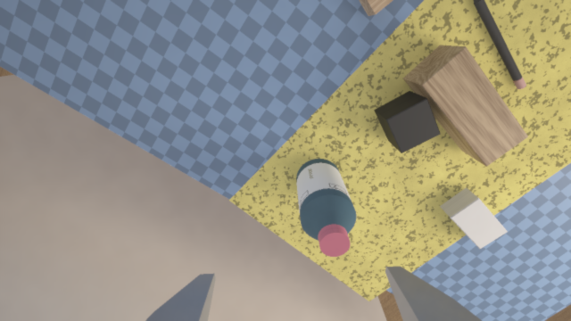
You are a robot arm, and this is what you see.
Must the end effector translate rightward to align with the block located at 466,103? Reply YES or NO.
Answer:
YES
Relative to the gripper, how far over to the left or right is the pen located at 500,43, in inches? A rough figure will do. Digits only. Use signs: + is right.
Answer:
+10
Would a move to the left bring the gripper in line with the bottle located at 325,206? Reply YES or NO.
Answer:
NO
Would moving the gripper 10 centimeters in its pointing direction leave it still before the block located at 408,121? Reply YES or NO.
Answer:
YES
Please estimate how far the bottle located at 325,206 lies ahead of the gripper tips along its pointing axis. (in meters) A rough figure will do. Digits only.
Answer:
0.13
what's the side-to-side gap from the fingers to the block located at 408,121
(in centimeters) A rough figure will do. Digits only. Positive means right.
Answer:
+14
